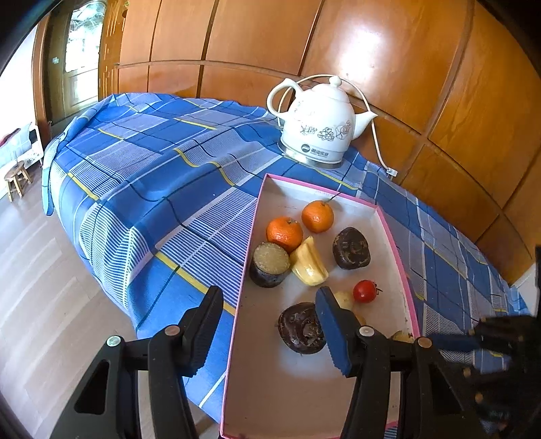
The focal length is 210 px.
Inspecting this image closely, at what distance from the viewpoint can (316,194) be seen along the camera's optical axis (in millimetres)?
296

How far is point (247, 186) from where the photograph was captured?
0.306 meters

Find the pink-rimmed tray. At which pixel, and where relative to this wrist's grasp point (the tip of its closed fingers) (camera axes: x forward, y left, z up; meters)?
(287, 388), offset (0.005, -0.016, -0.090)

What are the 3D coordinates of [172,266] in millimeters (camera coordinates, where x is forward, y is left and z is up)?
(188, 95, -31)

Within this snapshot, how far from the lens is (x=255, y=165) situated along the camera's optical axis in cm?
35.2

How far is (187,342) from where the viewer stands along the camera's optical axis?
69mm

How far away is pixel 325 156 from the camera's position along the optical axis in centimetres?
39.2

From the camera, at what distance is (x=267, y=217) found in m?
0.259

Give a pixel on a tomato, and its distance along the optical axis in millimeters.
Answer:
(364, 291), 193 millimeters

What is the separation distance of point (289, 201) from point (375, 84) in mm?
433

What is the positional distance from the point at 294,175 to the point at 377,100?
1.162 feet

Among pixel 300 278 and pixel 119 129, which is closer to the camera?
pixel 300 278

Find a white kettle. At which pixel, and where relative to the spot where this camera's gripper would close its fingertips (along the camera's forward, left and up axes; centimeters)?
(321, 132), offset (22.1, -10.1, 23.2)

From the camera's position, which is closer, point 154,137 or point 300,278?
point 300,278

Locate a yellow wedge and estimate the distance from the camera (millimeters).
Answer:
(309,266), 194 millimeters

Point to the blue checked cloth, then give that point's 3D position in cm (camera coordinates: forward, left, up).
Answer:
[152, 176], at (26.1, 17.0, 8.7)

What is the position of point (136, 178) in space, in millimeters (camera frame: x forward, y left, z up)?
(244, 188, 81)

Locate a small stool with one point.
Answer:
(13,177)

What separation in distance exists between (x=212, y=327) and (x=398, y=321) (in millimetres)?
213

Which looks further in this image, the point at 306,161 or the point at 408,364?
the point at 306,161

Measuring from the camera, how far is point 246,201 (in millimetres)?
282

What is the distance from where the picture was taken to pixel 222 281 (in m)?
0.191

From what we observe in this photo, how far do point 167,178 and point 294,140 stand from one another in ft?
0.839
